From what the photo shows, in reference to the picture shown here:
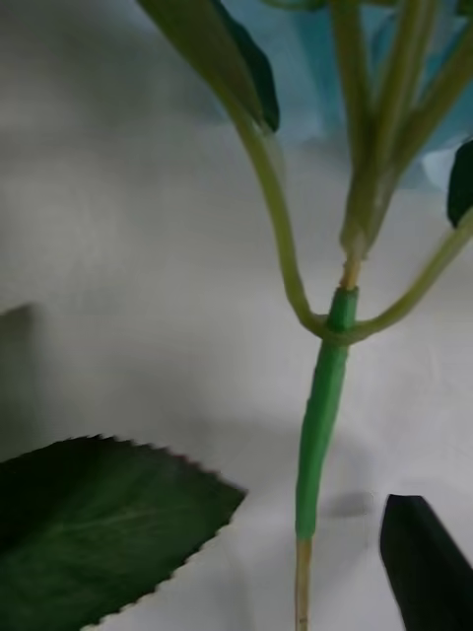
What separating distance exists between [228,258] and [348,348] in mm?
38

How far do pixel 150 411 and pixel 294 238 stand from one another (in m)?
0.056

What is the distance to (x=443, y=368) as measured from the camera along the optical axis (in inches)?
4.06

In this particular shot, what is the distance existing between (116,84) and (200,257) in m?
0.041

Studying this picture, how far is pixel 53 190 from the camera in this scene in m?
0.086

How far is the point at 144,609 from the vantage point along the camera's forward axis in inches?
4.29

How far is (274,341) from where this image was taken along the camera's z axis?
97 millimetres

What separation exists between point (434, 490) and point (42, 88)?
5.62 inches

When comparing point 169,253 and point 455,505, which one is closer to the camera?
point 169,253

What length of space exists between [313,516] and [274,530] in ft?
0.039

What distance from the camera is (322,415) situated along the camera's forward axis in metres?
0.102

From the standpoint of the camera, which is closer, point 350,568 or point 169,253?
point 169,253

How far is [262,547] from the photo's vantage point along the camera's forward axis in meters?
0.109

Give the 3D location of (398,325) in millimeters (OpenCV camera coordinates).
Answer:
(43, 2, 100)

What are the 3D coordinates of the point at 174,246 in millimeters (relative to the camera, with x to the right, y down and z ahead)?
(-13, -16, 91)

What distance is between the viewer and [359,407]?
103 millimetres

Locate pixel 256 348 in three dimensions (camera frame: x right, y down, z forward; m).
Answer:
(0.006, 0.008, 0.097)

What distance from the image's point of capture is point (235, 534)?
0.351ft

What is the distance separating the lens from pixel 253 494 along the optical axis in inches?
4.14

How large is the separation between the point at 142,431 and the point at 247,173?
69mm

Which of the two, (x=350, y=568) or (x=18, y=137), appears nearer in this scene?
(x=18, y=137)
